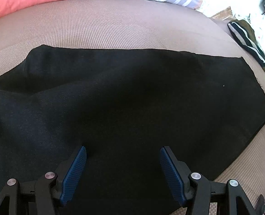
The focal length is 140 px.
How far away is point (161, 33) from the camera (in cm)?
26.9

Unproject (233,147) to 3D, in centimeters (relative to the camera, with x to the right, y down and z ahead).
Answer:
(14.3, 5.5, 15.3)

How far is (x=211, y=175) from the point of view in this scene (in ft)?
0.418

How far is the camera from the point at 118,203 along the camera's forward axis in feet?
0.319

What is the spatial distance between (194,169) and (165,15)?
1.338 ft

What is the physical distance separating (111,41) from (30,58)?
0.440ft

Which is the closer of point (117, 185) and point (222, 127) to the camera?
point (117, 185)

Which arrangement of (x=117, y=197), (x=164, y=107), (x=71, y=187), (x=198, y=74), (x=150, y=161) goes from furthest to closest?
1. (x=198, y=74)
2. (x=164, y=107)
3. (x=150, y=161)
4. (x=117, y=197)
5. (x=71, y=187)

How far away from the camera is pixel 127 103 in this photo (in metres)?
0.149

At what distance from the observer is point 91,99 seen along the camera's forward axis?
0.448ft

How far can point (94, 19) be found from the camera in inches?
9.94

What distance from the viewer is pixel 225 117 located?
17.7 cm

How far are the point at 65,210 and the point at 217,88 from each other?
26.3cm

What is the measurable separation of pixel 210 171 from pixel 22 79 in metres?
0.248

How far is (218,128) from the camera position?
0.535ft

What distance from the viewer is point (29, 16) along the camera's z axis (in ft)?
0.772

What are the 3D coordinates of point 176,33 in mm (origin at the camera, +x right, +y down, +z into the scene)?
(107, -174, 288)

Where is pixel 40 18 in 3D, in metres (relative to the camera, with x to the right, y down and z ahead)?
(-0.216, -0.219, 0.232)

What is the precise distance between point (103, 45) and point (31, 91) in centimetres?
13.0

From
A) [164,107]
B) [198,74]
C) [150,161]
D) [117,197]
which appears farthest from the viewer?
[198,74]

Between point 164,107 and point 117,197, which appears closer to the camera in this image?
point 117,197

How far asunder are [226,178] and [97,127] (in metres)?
0.167

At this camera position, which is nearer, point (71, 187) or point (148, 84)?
point (71, 187)
